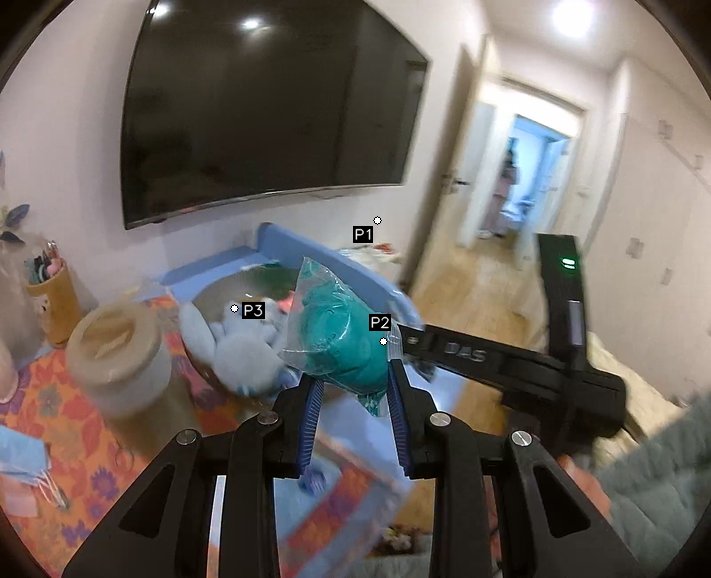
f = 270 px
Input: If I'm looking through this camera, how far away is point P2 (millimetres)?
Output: 113 millimetres
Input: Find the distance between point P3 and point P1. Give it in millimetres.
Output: 1019 millimetres
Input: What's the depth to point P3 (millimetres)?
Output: 311 millimetres
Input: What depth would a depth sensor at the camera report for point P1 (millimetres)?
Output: 1227 millimetres
